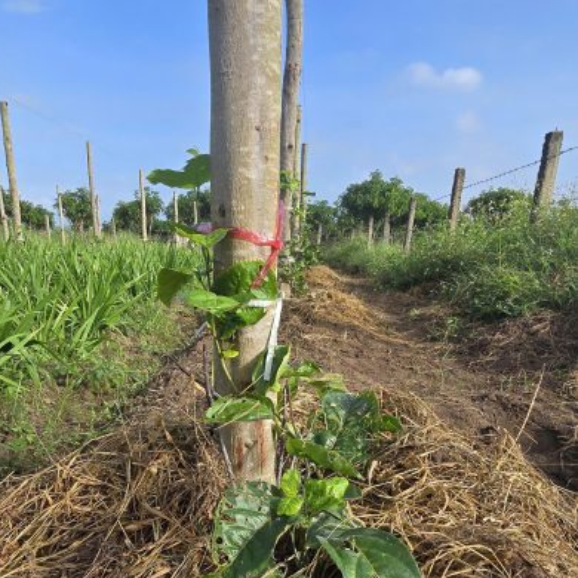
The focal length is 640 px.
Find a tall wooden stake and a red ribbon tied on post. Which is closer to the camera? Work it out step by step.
Tall wooden stake: at (292, 88), depth ≈ 391.6 cm
Red ribbon tied on post: at (264, 243), depth ≈ 85.7 cm
Comparison: 85.7 < 391.6
Answer: red ribbon tied on post
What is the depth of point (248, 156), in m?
0.84
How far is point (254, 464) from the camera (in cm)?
92.8
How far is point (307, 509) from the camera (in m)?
0.76
